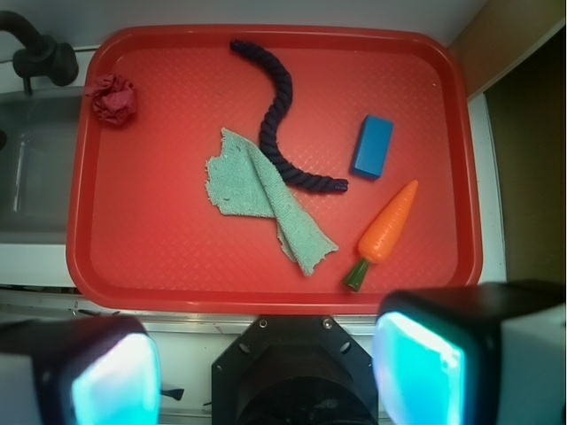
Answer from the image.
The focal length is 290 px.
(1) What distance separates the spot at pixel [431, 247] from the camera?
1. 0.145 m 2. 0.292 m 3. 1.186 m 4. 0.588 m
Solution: 2
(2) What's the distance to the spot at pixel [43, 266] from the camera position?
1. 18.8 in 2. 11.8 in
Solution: 2
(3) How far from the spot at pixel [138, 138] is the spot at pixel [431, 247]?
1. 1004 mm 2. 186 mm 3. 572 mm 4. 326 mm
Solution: 4
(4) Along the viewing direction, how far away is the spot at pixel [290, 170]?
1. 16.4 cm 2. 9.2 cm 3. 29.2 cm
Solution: 3
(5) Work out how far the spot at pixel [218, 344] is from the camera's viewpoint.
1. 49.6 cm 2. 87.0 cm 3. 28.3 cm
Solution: 3
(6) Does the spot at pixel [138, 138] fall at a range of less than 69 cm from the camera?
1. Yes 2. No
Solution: 1
